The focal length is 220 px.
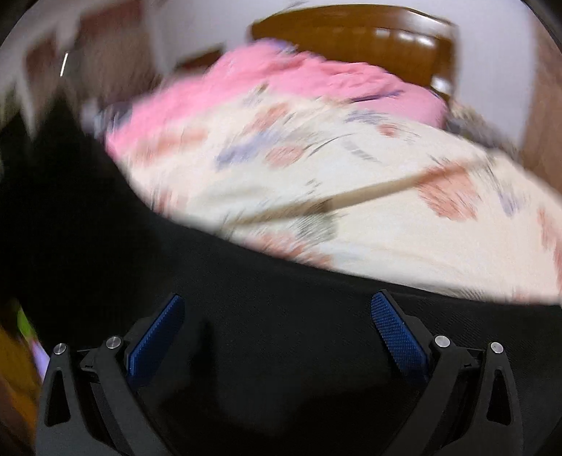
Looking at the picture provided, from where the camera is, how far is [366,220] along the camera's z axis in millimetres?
178

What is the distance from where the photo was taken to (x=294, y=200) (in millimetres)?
202

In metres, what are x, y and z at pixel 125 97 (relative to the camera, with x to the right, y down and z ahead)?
(-2.577, -2.206, 2.594)

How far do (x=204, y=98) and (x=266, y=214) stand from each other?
2.750 feet

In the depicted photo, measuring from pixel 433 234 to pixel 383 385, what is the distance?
0.432 ft

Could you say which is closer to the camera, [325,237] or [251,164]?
[325,237]

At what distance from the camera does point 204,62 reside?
7.401ft

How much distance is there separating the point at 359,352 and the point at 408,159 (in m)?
0.23

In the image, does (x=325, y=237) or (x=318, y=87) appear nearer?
(x=325, y=237)

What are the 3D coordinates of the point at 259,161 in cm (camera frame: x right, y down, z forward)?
(-2.6, -8.3, 26.8)

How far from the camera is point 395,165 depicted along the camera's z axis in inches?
8.88

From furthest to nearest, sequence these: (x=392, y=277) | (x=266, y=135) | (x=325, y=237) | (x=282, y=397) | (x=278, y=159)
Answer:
(x=266, y=135), (x=278, y=159), (x=325, y=237), (x=392, y=277), (x=282, y=397)

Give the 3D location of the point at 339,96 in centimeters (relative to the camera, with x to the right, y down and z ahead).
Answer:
(21.2, -48.3, 69.8)

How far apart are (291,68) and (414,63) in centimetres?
78.0

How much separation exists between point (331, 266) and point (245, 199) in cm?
10.6

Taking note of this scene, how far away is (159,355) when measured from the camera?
7.0cm

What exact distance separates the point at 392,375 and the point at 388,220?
0.13m

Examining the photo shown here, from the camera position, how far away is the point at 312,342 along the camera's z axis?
103mm

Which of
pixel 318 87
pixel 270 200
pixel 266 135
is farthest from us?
pixel 318 87

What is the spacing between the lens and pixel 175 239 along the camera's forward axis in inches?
6.47

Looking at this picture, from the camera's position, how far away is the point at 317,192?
0.21 meters

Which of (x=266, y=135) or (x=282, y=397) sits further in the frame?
(x=266, y=135)

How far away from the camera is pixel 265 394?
0.279ft
